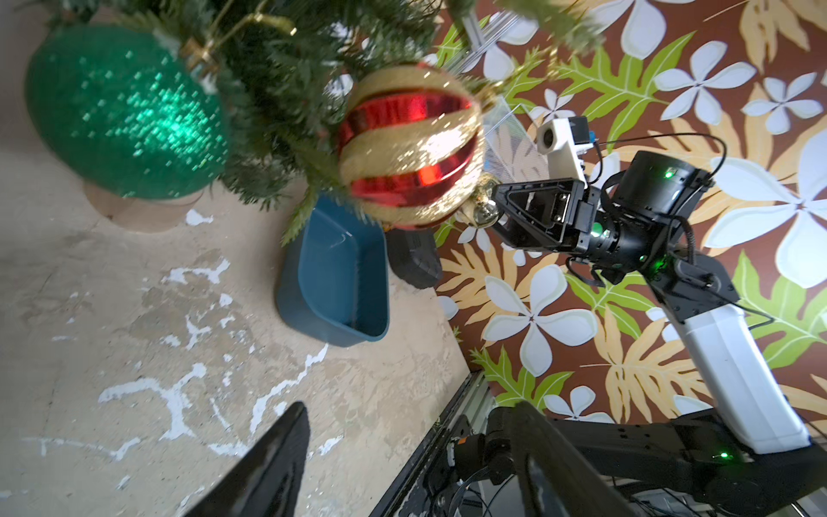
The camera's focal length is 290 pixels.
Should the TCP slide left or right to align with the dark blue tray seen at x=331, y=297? Pretty sure it's left.
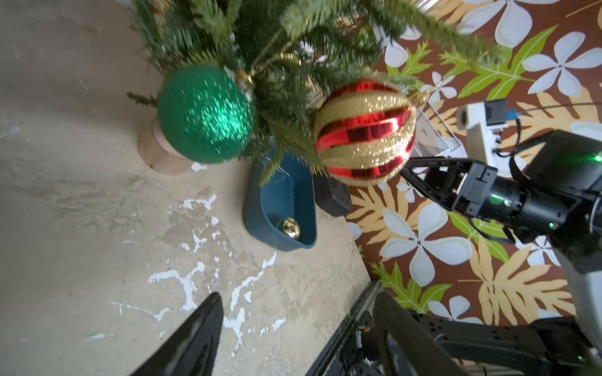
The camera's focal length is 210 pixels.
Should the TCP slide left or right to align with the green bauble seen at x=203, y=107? Pretty sure it's left.
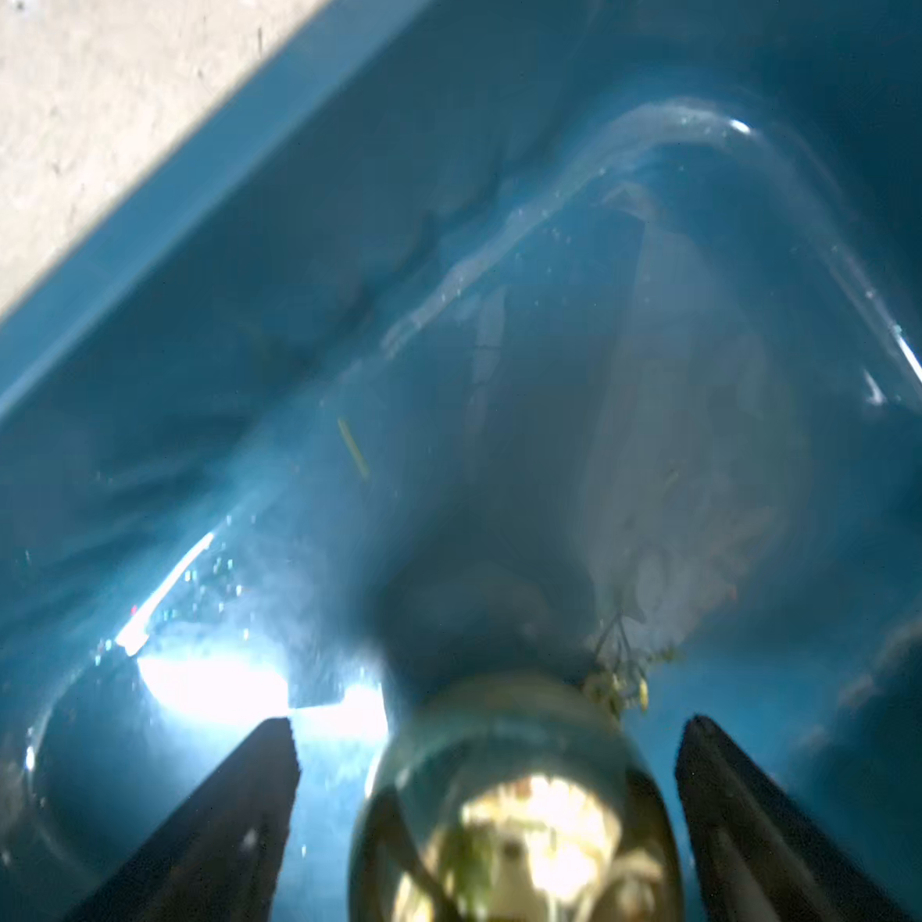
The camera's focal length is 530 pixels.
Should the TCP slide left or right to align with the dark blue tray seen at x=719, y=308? Pretty sure it's right.
